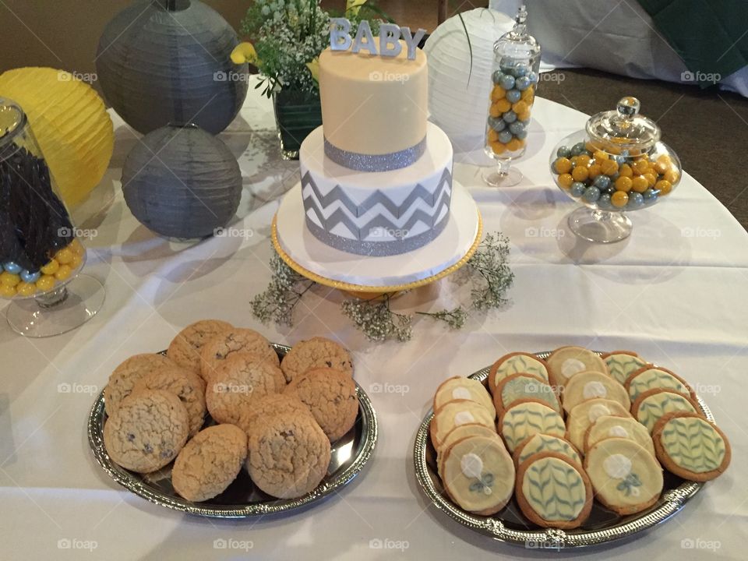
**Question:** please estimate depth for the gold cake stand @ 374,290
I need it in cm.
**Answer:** Around 155.7 centimeters.

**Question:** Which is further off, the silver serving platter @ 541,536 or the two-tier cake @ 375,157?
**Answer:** The two-tier cake, by depth.

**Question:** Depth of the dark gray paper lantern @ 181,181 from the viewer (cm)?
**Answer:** Roughly 169.5 centimeters from the viewpoint.

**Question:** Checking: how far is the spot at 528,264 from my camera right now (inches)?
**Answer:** I'd estimate 69.3 inches.

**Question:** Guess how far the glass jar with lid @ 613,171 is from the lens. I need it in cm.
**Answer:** Looks like 173.3 centimeters.

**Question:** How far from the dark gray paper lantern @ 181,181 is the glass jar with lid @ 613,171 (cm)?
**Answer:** Around 68.2 centimeters, point to point.

